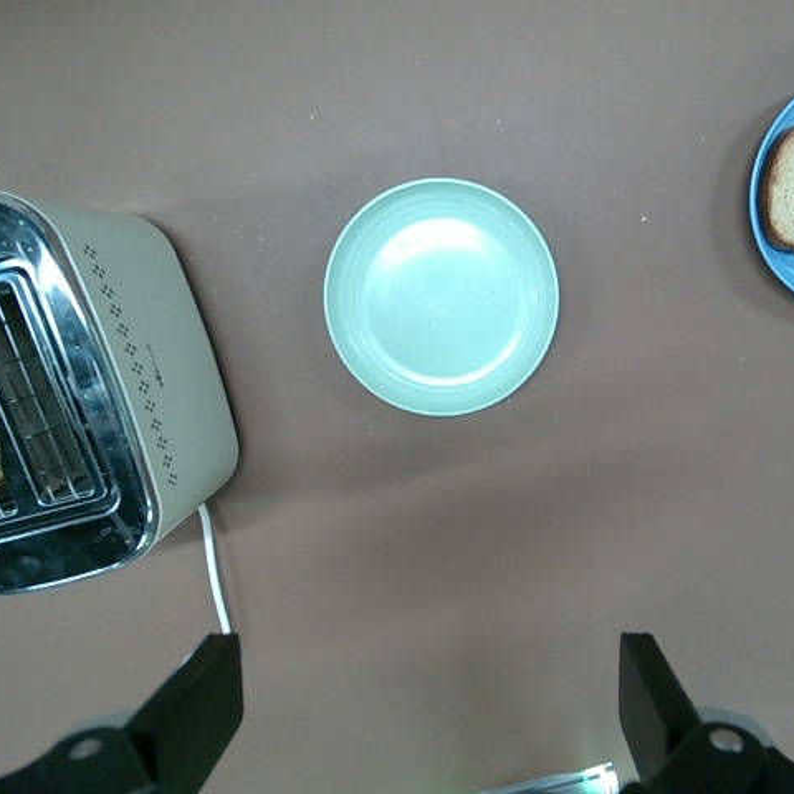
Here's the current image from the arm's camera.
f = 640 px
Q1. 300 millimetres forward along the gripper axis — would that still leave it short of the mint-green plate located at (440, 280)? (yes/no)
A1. Yes.

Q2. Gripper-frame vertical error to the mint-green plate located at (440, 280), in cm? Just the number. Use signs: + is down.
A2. -13.4

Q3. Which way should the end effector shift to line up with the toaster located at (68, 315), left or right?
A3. left

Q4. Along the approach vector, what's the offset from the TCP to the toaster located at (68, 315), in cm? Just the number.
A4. 22.7

